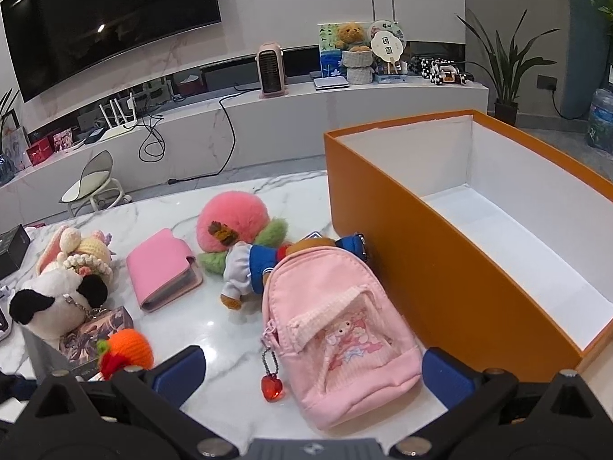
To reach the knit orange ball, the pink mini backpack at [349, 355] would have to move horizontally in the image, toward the left.
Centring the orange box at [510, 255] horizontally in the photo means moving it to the left.
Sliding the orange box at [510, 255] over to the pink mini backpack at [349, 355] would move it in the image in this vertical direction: down.
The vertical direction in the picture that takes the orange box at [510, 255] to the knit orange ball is down.
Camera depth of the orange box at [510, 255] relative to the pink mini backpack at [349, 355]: farther.
